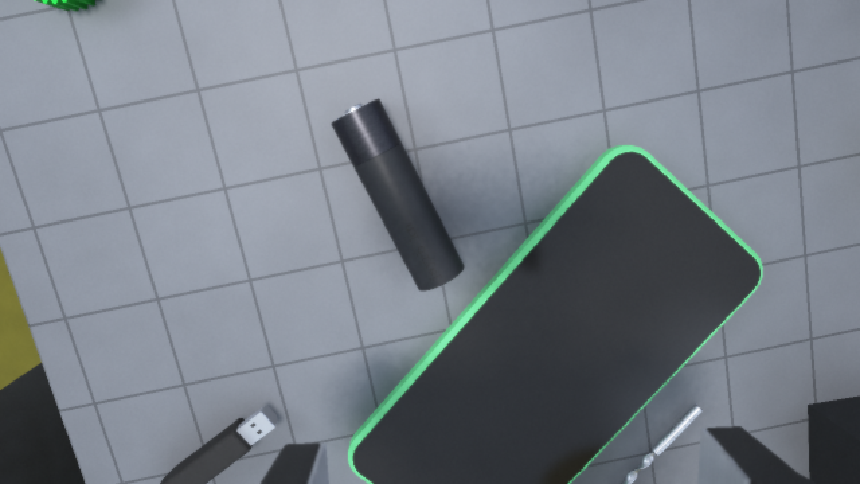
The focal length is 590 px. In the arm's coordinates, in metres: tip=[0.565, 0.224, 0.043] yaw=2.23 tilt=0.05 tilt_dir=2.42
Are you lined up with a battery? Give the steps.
Battery: pixel (398, 194)
Where the gripper would land: (466, 323)
Gap right in the picture ≈ -0.023 m
Gap up in the picture ≈ 0.049 m
Picture right, in the arm's axes = (cos(yaw), sin(yaw)) = (cos(2.23), sin(2.23)) = (-0.612, 0.790)
Picture up, in the arm's axes = (-sin(yaw), cos(yaw)) = (-0.790, -0.612)
Move = gap right × picture right + gap up × picture up = -0.023 × (-0.612, 0.790) + 0.049 × (-0.790, -0.612) = (-0.025, -0.048) m
Goal = tip + move = (0.565, 0.224) + (-0.025, -0.048) = (0.540, 0.176) m
Distance to move = √((-0.025)² + (-0.048)²) = 0.054 m
Lined up (within 0.02 m)? 0.054 ≥ 0.02, so no
